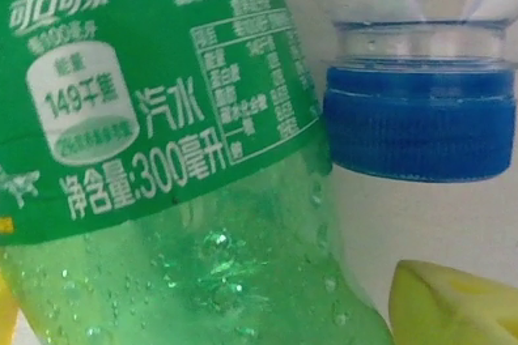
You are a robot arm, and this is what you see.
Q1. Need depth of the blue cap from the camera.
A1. Around 3.2 inches.

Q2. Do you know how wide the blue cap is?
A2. Around 0.7 inches.

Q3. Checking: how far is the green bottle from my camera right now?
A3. Around 2.6 inches.

